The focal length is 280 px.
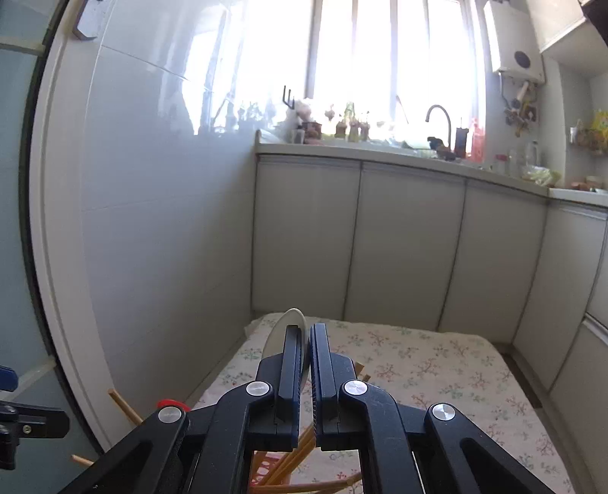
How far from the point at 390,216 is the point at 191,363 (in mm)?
792

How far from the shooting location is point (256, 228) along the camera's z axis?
3.467 feet

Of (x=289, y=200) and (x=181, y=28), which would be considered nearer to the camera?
(x=181, y=28)

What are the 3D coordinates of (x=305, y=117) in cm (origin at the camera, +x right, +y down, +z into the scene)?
(0.1, -75.0, 139.6)

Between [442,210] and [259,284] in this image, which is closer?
[442,210]

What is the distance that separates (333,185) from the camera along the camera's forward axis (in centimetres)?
96.1

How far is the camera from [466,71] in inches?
47.92

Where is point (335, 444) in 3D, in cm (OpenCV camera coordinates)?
(0.7, 4.4, 5.5)

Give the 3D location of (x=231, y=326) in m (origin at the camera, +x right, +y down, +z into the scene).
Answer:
(-0.264, 0.248, 0.971)

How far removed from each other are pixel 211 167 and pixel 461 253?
87.4 cm

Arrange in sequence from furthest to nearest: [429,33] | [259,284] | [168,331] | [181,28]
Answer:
[429,33] → [259,284] → [168,331] → [181,28]

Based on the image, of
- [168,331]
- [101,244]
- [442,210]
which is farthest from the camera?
[442,210]

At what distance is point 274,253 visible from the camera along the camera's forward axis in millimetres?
1065

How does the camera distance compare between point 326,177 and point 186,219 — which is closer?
point 186,219

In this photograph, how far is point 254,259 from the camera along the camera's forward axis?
1089 millimetres

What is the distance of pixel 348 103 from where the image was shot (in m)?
1.399

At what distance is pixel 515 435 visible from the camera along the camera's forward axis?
0.271 metres

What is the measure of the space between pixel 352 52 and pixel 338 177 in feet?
3.452

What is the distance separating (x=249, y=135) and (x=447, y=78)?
1.255 meters

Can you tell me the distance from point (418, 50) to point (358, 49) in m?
0.364

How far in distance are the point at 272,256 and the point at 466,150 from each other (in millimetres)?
1160

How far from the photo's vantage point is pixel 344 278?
1.026 m

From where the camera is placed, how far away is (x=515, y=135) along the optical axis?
1.165 m
